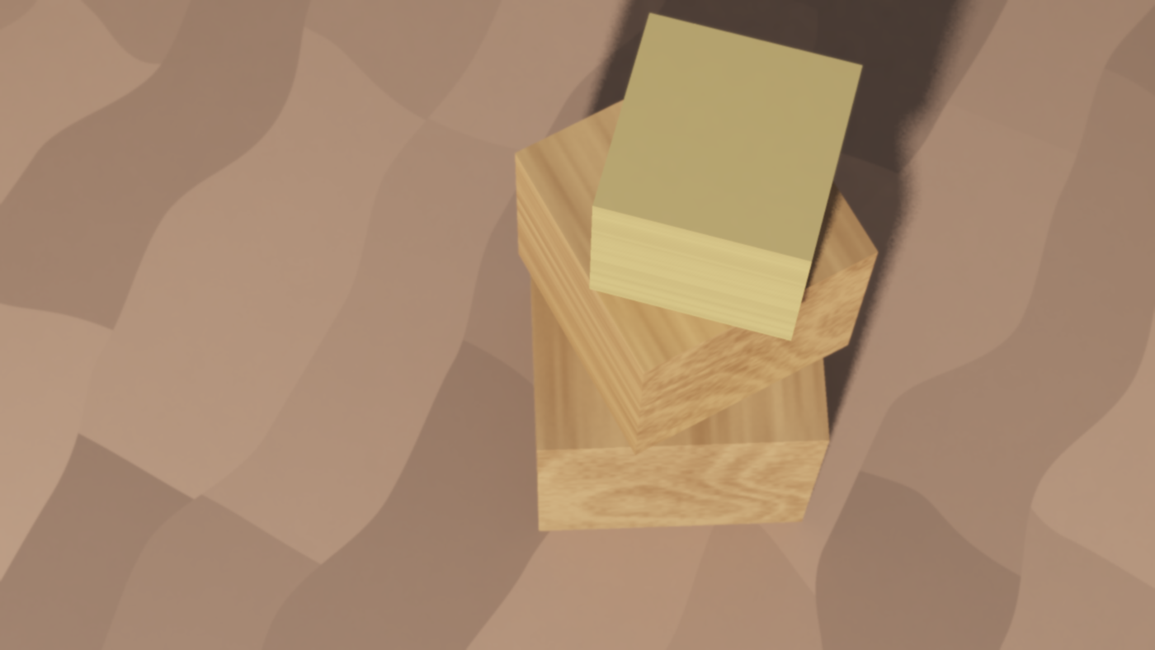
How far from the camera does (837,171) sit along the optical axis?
0.436 m

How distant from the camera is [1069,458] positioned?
0.417 metres

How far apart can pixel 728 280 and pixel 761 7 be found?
5.35 inches

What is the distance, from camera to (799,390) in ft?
1.227

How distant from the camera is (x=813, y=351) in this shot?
14.57 inches

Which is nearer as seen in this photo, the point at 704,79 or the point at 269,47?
the point at 704,79

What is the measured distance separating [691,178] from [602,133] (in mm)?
37

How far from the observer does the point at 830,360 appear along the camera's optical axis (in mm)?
423

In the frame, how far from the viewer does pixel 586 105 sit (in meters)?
0.440

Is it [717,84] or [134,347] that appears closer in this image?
[717,84]

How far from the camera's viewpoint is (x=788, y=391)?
1.227 ft

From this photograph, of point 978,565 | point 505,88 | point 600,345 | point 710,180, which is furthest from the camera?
point 505,88

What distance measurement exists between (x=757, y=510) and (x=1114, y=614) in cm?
6.2

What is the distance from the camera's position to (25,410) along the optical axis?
1.374 ft

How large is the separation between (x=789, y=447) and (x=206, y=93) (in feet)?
0.440

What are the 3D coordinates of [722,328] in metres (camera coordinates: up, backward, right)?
(-0.001, -0.337, 0.020)

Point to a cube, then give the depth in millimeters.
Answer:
[719, 175], 314 millimeters

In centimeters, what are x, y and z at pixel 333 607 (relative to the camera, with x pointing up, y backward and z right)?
(-4.7, -40.7, -4.1)
